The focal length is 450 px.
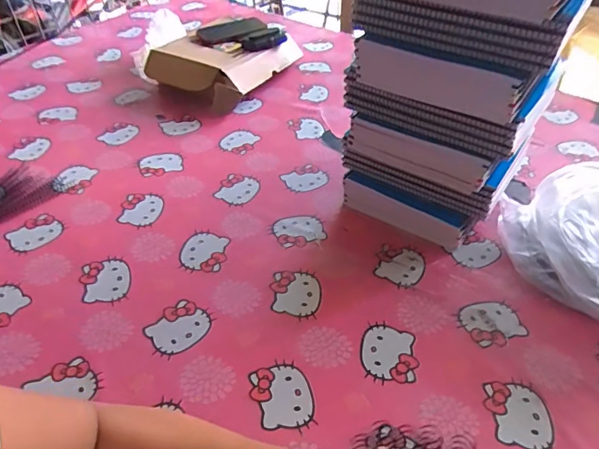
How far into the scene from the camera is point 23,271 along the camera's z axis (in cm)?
67.3

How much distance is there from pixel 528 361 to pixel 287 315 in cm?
31.9

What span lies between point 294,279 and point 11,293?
0.400 metres

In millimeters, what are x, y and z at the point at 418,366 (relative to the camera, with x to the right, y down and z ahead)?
(150, 180, 554)

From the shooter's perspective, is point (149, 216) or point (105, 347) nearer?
point (105, 347)

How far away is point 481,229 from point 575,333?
0.215 metres

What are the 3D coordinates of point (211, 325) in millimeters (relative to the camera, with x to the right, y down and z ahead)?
(-119, 137, 606)

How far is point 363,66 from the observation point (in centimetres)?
61.2

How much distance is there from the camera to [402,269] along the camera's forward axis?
0.676 m

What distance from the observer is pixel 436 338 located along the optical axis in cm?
58.5

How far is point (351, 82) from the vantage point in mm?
652

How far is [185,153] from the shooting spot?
35.66 inches

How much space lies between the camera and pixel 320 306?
2.046 feet

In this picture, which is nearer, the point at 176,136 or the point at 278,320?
the point at 278,320

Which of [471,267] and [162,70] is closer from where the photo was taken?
[471,267]

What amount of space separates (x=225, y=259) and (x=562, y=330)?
489 mm

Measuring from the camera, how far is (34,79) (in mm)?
1132

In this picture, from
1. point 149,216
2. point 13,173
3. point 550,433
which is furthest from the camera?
point 13,173

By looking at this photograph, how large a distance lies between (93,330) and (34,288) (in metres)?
0.126

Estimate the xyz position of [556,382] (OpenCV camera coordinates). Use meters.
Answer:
(0.319, 0.196, 0.537)

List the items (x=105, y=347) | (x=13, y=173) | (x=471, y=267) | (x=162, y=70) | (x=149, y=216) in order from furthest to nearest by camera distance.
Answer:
(x=162, y=70)
(x=13, y=173)
(x=149, y=216)
(x=471, y=267)
(x=105, y=347)

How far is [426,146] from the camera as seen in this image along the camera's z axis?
25.41 inches

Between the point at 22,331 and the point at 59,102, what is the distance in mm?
665
